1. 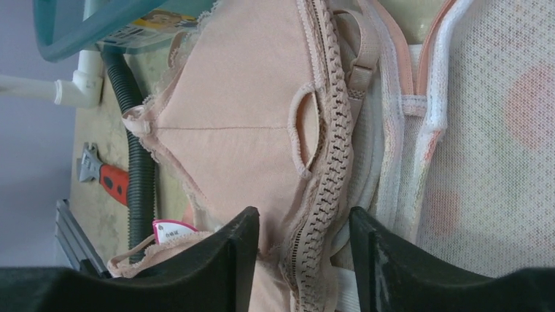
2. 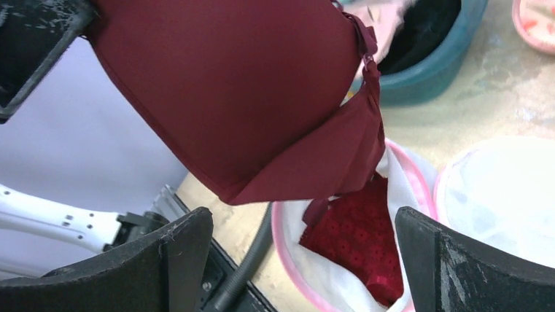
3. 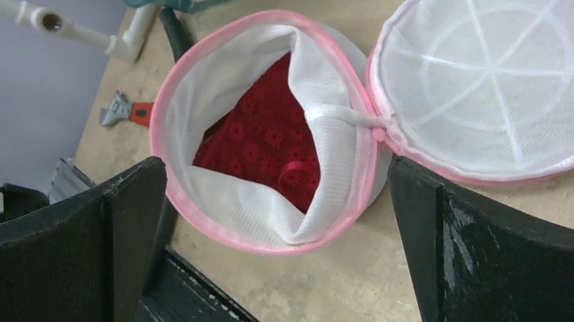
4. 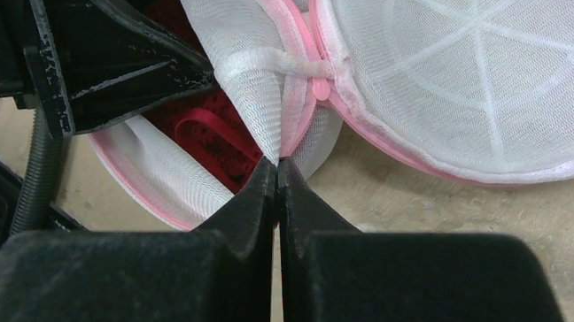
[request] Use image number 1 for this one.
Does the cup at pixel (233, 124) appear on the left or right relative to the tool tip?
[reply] left
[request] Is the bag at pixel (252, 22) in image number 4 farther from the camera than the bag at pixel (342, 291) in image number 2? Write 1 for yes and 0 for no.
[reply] 0
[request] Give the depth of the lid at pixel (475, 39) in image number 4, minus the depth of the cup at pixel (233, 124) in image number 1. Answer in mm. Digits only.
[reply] 28
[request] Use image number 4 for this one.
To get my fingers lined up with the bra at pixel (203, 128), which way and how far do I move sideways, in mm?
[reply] left: 33
